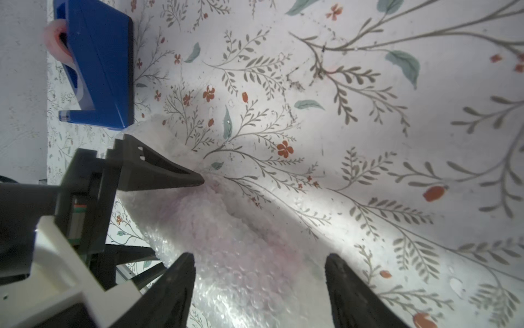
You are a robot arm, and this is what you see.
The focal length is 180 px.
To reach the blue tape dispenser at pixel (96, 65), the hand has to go left.
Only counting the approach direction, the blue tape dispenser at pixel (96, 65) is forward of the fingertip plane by 19.5 cm.
